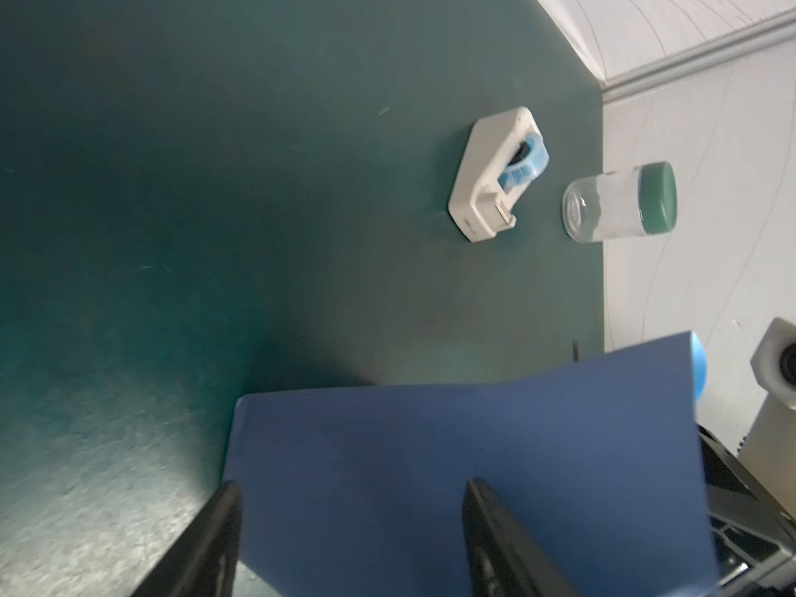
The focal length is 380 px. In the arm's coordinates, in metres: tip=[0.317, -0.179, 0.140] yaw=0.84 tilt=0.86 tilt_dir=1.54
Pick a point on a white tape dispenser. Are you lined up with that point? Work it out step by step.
White tape dispenser: pixel (499, 172)
Where the gripper would land if it went straight down: (175, 408)
Error right in the image ~ 0.262 m
Error up in the image ~ 0.161 m
Image right, in the arm's axes = (cos(yaw), sin(yaw)) = (cos(0.84), sin(0.84)) = (0.667, 0.745)
Image up, in the arm's axes = (-sin(yaw), cos(yaw)) = (-0.745, 0.667)
Move = error right * image right + error up * image up = 0.262 * (0.667, 0.745) + 0.161 * (-0.745, 0.667) = (0.055, 0.303) m
Target = tip + move = (0.317, -0.179) + (0.055, 0.303) = (0.372, 0.124) m
Length of the move = sqrt(0.055**2 + 0.303**2) = 0.308 m
Lined up (within 0.02 m)? 0.308 >= 0.02, so no
